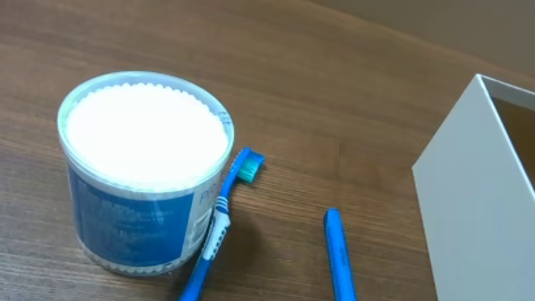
Operator: Suppose the fingers open to 200 mm. Is the container seen at [141, 226] too wide to slip between them? Format: JSON
Robot: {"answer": false}
Operator: Tell me which way the container seen at [141, 226] should move sideways to be centred in the frame. Format: JSON
Robot: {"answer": "right"}
